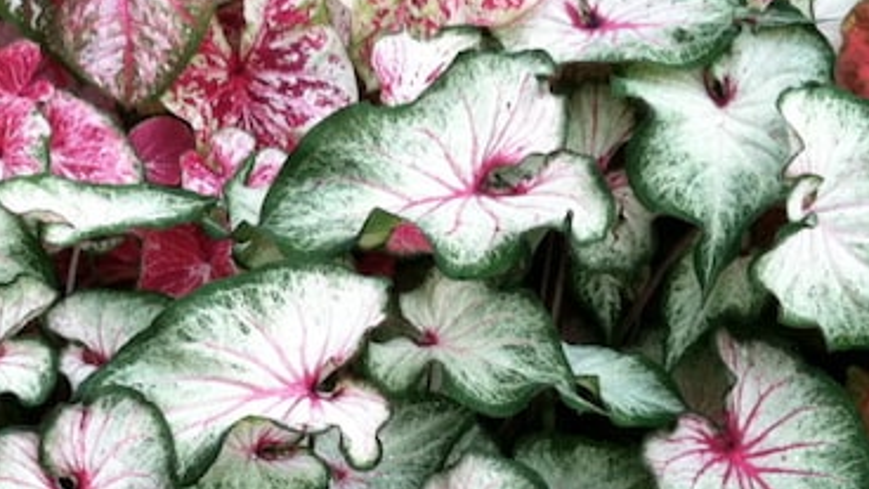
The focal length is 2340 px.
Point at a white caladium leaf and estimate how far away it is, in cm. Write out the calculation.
Pixel: (445, 171)
Edges: (265, 199), (582, 157)
Size in the image = sqrt((582 - 265)**2 + (199 - 157)**2) = 320 px
Physical size ~ 22.9 cm
Distance = focal length * physical size / size in the image = 2340 * 22.9 / 320 = 167.5 cm
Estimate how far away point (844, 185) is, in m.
1.652
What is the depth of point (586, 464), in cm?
174.9
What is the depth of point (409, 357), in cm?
167.2
